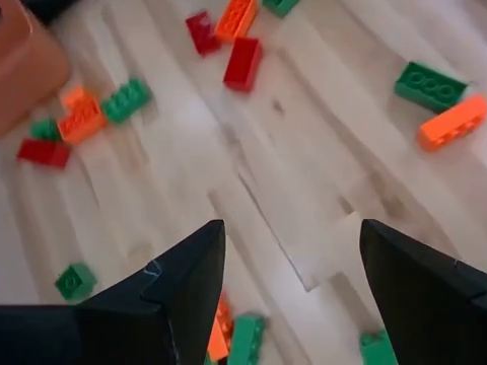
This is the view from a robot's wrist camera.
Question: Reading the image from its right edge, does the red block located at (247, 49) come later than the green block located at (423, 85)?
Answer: Yes.

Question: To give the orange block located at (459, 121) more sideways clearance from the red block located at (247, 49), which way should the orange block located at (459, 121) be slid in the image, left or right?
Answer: Right.

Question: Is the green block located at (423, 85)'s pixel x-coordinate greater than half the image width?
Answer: Yes.

